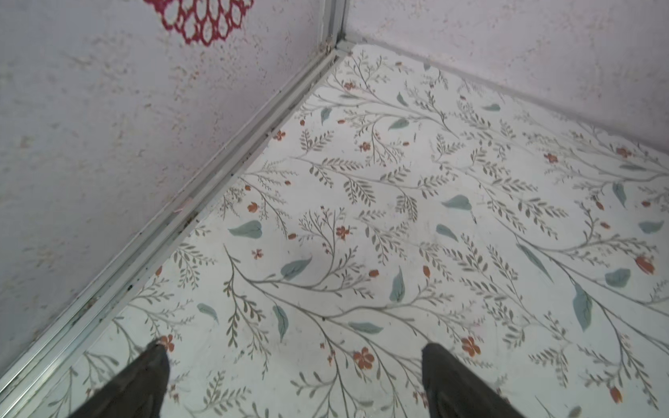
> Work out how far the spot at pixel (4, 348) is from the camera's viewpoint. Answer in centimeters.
19.9 cm
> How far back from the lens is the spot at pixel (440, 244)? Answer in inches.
11.1 in
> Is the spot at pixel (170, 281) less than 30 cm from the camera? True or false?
true
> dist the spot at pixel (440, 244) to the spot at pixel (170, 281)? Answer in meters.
0.260 m
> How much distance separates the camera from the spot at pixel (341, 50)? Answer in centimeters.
46.1 cm
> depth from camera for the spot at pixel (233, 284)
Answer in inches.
9.3 in
